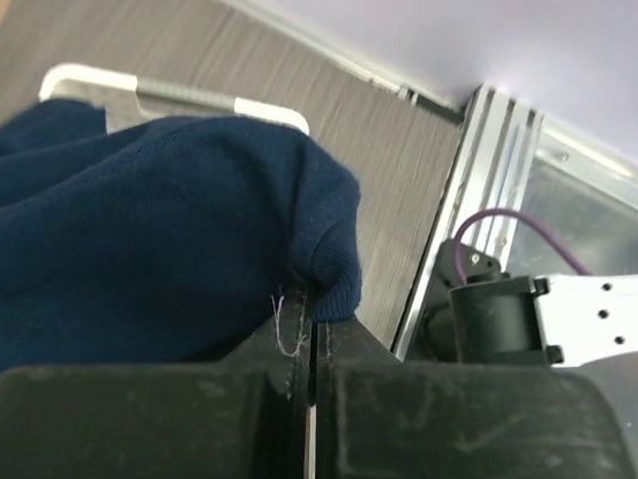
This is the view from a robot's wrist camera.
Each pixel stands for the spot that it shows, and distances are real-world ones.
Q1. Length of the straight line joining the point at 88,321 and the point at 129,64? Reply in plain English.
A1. roughly 14.1 in

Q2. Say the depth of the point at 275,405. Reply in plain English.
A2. That's 1.8 in.

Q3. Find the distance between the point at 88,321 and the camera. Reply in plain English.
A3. Around 7.1 in.

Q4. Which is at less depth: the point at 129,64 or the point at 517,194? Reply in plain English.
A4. Looks like the point at 129,64.

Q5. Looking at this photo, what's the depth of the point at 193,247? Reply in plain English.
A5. The camera is 6.5 in from the point at 193,247.

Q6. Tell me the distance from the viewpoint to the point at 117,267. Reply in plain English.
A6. The point at 117,267 sits about 6.8 in away.

